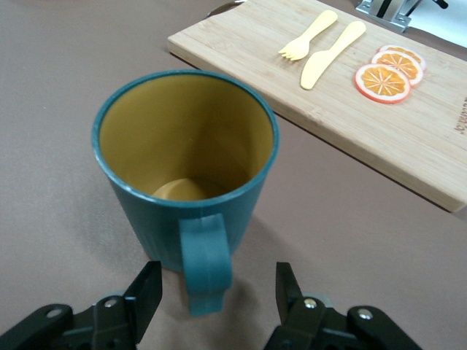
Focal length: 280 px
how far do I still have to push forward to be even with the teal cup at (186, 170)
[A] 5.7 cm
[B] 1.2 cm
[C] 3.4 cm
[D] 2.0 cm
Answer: [A]
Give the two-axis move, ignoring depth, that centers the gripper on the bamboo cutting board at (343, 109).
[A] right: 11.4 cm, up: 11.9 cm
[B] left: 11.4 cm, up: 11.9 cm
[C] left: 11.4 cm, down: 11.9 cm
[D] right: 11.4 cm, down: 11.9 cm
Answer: [A]
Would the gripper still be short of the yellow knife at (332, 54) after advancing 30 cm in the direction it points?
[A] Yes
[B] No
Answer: [B]
